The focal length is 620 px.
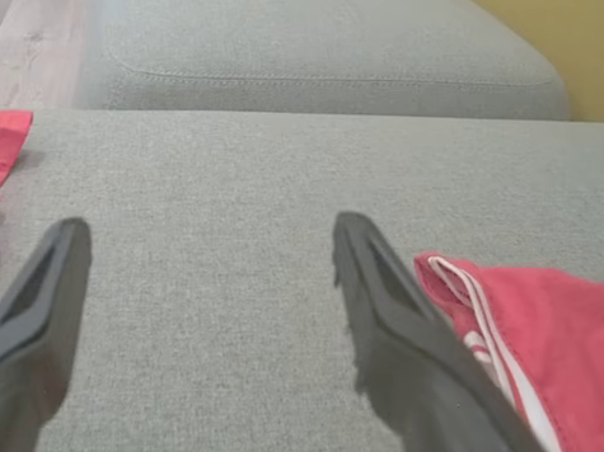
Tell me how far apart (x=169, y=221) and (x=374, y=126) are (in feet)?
0.692

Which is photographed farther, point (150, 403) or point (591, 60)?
point (591, 60)

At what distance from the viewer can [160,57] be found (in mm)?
630

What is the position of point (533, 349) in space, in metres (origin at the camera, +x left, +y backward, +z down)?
(-0.090, -0.262, 0.048)

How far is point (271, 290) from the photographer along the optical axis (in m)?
0.311

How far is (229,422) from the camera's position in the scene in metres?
0.251

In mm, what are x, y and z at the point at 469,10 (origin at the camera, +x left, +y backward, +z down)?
(-226, -860, -294)

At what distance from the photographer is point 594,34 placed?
78.5cm

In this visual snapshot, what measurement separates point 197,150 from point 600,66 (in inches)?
22.75

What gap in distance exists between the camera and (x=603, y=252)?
37.6 centimetres

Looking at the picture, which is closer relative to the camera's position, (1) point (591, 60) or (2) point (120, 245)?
(2) point (120, 245)

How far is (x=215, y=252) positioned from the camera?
32.8cm

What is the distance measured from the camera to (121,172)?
38.1 cm

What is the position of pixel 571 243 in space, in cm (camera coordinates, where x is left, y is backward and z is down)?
(-15.2, -38.0, 0.9)

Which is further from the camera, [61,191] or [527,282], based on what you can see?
[61,191]

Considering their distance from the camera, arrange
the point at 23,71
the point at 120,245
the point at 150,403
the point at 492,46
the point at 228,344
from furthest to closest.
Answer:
the point at 23,71 → the point at 492,46 → the point at 120,245 → the point at 228,344 → the point at 150,403

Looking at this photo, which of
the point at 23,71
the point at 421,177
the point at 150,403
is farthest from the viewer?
the point at 23,71

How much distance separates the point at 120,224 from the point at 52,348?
266 millimetres

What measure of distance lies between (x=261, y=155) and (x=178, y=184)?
0.232 ft

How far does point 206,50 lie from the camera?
64.4 cm

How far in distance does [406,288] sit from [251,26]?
2.116 ft

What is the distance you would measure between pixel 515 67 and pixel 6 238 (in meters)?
0.622

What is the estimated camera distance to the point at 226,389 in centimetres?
26.2
